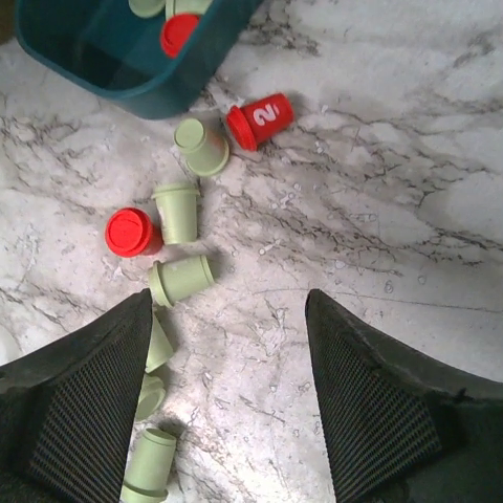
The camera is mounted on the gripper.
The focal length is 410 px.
[INFO] length estimate for the cup @ (261,119): 4.7 centimetres
[INFO] width of the cup @ (261,119): 2.7 centimetres
